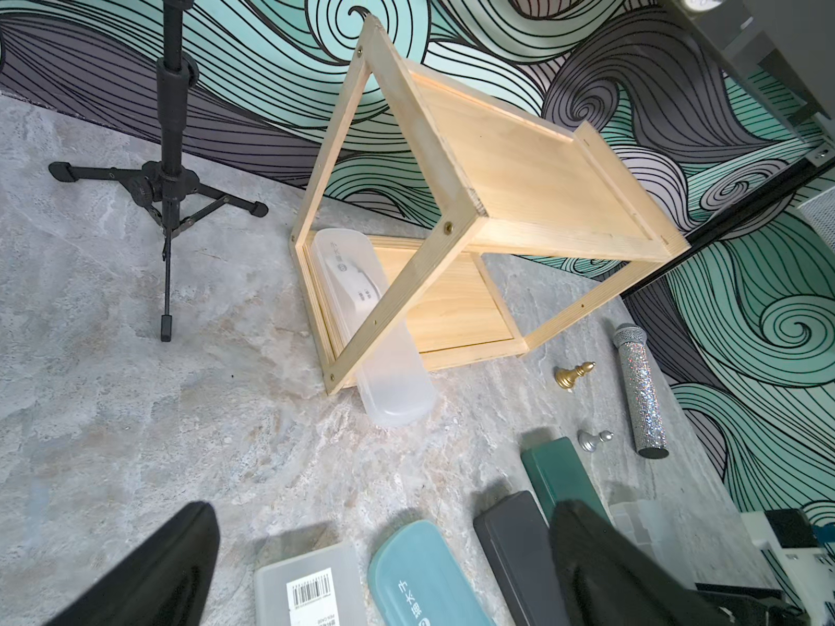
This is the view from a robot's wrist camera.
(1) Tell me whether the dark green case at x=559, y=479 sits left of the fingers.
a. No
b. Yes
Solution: a.
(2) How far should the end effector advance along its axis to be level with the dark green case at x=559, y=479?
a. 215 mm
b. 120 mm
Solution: a.
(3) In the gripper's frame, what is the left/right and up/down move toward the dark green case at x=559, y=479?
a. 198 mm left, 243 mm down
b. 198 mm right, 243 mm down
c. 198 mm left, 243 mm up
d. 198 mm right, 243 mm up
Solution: b.
